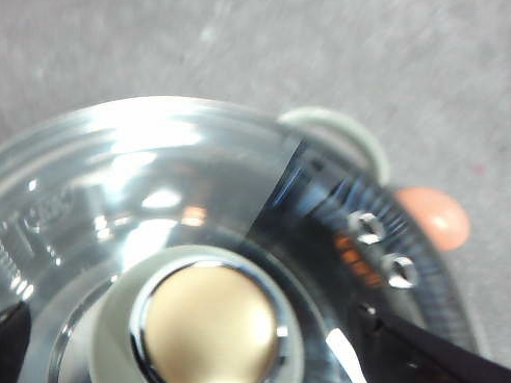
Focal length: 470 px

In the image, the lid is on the left.
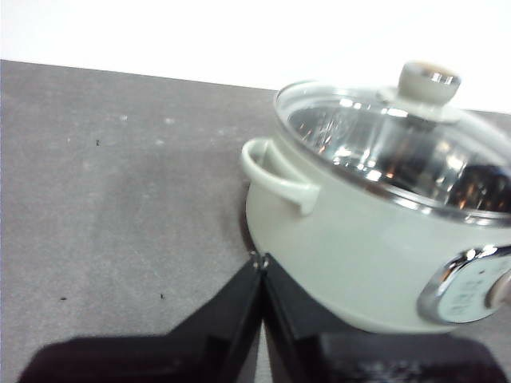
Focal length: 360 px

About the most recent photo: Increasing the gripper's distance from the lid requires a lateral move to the left.
